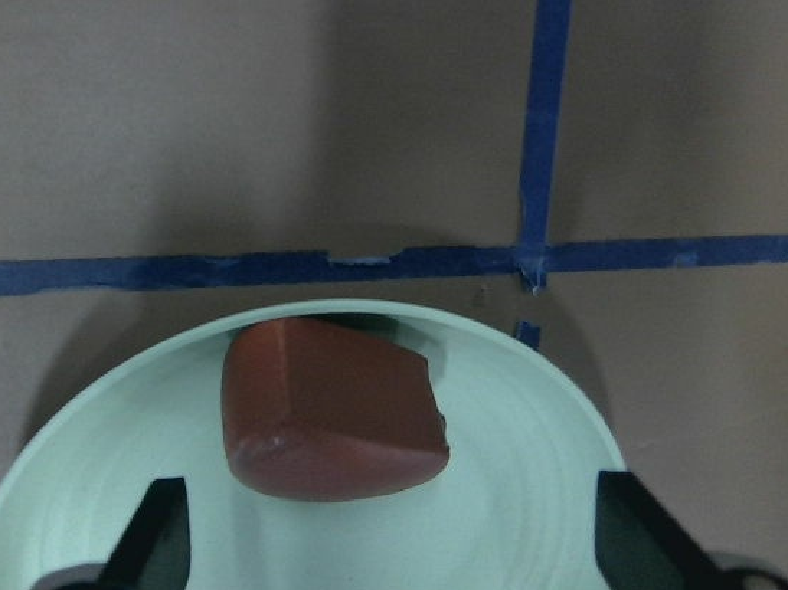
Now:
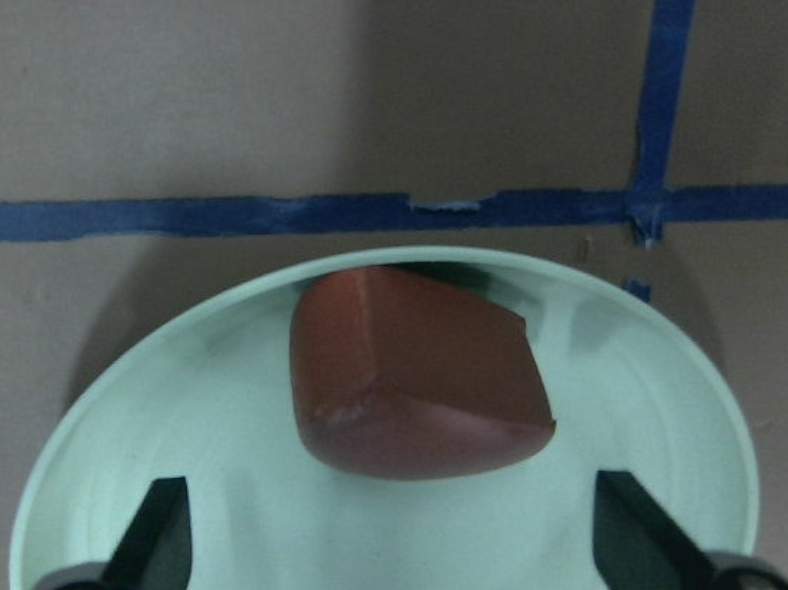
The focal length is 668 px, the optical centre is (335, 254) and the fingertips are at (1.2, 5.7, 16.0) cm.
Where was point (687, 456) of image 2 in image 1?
[575, 476]
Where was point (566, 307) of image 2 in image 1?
[465, 347]
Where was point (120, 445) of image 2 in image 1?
[71, 477]
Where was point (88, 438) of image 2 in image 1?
[43, 471]
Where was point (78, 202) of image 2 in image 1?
[35, 261]
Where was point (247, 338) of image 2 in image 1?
[185, 380]
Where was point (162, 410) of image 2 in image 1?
[110, 445]
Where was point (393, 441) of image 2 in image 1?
[307, 467]
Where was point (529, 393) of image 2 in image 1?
[427, 424]
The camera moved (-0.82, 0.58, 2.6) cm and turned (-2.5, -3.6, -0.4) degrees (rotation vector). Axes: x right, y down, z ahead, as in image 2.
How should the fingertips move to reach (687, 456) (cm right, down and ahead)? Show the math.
Match in image 1: (575, 476)
Lens distortion: small
Without the rotation = (575, 476) rotated by (2.5, 3.6, 0.4) degrees = (618, 451)
Shift in x = 618 - 687 = -69 px
Pixels from centre = 618 - 335 = 283 px
Depth = (focal length · move right - pixels from centre · move ahead) / shift = (668 · (-0.82) - 283 · 2.6) / (-69) = (-547.76 - 735.8) / (-69) = -1283.56 / (-69) = 18.6 cm
Right of the camera = (x - centre x) · depth / focal length = (687 - 335) · 18.6 / 668 = 9.8 cm
Down from the camera = (y - centre y) · depth / focal length = (456 - 254) · 18.6 / 668 = 5.6 cm
From the fingertips = (right, down, depth) - fingertips = (9.8, 5.6, 18.6) - (1.2, 5.7, 16.0) = (8.6, -0.1, 2.6) cm
Is that point where the fingertips would close? no
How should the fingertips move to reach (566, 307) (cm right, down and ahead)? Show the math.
Match in image 1: (465, 347)
Lens distortion: small
Without the rotation = (465, 347) rotated by (2.5, 3.6, 0.4) degrees = (508, 320)
Shift in x = 508 - 566 = -58 px
Pixels from centre = 508 - 335 = 173 px
Depth = (focal length · move right - pixels from centre · move ahead) / shift = (668 · (-0.82) - 173 · 2.6) / (-58) = (-547.76 - 449.8) / (-58) = -997.56 / (-58) = 17.2 cm
Right of the camera = (x - centre x) · depth / focal length = (566 - 335) · 17.2 / 668 = 5.9 cm
Down from the camera = (y - centre y) · depth / focal length = (307 - 254) · 17.2 / 668 = 1.4 cm
From the fingertips = (right, down, depth) - fingertips = (5.9, 1.4, 17.2) - (1.2, 5.7, 16.0) = (4.7, -4.3, 1.2) cm
Is that point where the fingertips would close? no
